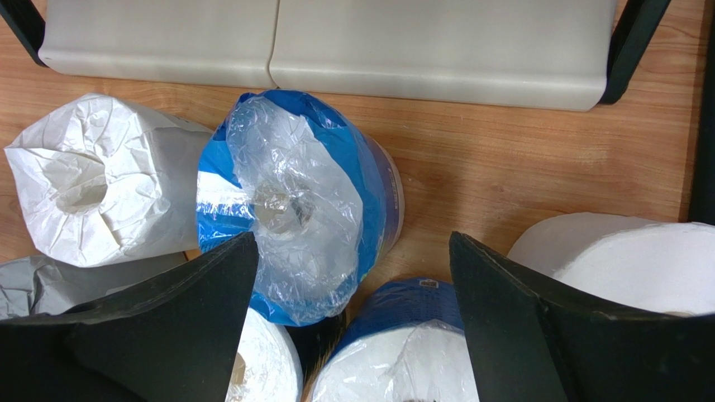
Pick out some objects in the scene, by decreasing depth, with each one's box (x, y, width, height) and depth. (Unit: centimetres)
white plastic panel: [39, 0, 239, 88], 28.3 cm
white plastic panel: [270, 0, 346, 110], 22.9 cm
white paper wrapped roll: [0, 253, 186, 67], 21.9 cm
white paper wrapped roll: [5, 94, 207, 173], 21.7 cm
white paper roll: [226, 308, 77, 94], 19.4 cm
white paper roll: [312, 322, 166, 80], 17.1 cm
white paper wrapped roll: [508, 213, 207, 102], 15.6 cm
blue plastic wrapped roll: [197, 90, 207, 236], 15.0 cm

